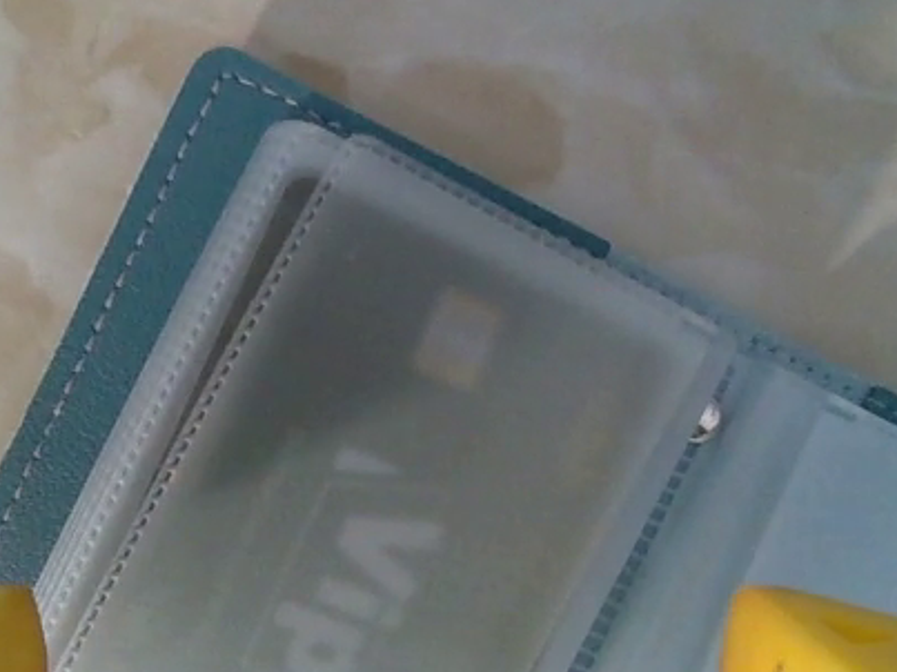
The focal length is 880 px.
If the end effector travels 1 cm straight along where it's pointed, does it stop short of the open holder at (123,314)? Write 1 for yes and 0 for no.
1
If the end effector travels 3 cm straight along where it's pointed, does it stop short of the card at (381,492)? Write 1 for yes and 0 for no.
0
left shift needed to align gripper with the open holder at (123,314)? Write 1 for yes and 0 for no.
1
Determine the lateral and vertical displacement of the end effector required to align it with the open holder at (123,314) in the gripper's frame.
left 3.2 cm, up 2.4 cm
